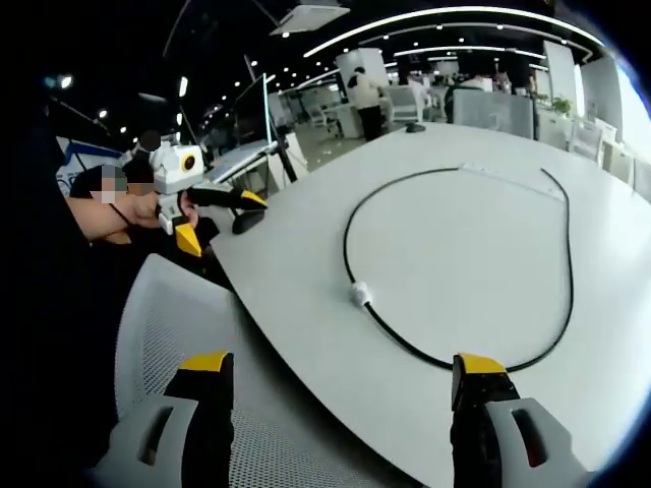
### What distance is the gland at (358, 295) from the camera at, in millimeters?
About 266 mm.

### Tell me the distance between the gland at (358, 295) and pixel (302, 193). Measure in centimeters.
It comes to 43.3 cm.

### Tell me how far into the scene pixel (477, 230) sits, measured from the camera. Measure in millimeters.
Maybe 290 mm.

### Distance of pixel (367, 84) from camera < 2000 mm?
No.

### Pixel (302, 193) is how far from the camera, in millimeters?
The depth is 612 mm.

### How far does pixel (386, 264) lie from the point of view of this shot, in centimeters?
The depth is 30.4 cm.

